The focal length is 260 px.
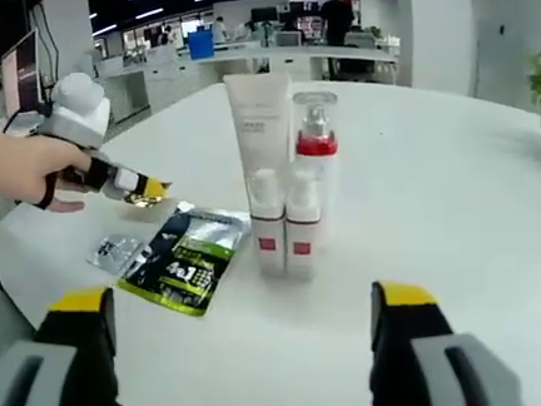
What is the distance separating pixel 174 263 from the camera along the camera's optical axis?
0.899 ft

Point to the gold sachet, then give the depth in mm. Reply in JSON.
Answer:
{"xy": [145, 194], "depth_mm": 296}

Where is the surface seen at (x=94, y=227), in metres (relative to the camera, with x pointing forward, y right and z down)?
(0.331, -0.261, 0.045)

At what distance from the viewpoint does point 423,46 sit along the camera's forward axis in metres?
1.877

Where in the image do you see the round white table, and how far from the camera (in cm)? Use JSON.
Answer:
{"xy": [445, 286], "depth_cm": 22.4}

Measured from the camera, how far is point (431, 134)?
0.526 meters

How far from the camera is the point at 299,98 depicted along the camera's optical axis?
0.210 meters

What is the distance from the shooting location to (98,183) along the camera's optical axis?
0.781 ft

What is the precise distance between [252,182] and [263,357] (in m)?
0.148

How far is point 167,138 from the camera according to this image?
1.959ft

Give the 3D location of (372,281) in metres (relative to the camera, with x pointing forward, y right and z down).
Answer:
(0.248, 0.105, 0.082)

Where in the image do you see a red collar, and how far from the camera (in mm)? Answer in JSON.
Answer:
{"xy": [314, 153], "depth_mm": 220}

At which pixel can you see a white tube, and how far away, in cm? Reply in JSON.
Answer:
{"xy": [258, 128], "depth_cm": 22.2}

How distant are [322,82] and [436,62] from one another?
1903 mm

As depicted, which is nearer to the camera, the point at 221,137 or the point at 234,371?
the point at 234,371

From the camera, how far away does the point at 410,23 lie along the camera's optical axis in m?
1.828

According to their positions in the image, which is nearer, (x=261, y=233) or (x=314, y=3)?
(x=261, y=233)

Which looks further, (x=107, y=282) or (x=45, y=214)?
(x=45, y=214)

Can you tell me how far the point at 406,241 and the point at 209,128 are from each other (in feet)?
1.701

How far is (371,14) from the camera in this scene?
13.955ft

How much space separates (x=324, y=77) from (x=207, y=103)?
2.386 metres

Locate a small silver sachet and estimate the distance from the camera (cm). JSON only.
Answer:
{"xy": [113, 248], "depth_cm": 29.6}
